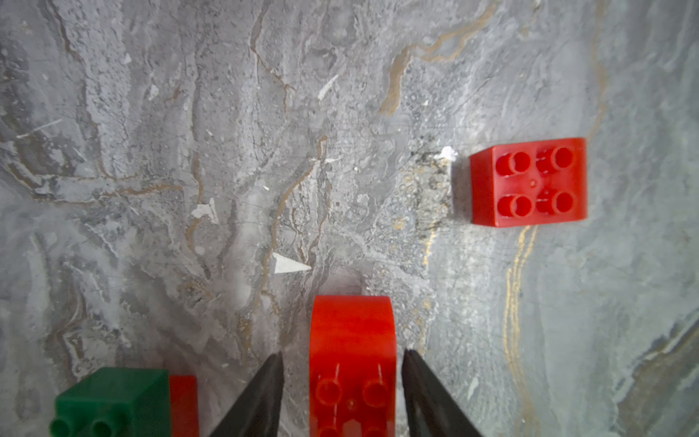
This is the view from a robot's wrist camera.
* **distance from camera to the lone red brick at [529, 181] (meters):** 0.101
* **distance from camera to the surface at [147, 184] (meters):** 0.123
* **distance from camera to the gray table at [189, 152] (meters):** 0.122
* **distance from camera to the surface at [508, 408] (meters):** 0.125
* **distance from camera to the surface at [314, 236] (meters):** 0.122
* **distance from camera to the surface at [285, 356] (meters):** 0.127
